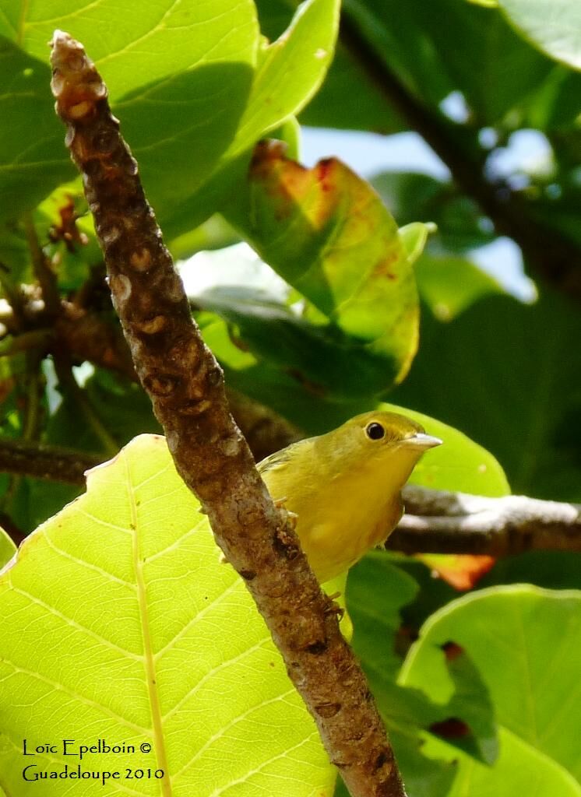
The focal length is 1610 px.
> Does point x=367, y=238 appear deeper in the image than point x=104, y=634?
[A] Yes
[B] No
A
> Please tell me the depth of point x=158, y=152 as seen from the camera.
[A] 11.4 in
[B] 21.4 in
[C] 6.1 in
B
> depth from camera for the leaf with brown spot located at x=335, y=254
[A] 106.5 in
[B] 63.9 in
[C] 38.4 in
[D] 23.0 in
D
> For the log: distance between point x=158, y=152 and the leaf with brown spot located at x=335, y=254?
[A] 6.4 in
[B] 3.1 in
B
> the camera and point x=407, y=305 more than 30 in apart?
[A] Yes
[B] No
B
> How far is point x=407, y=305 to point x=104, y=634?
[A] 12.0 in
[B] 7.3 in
B
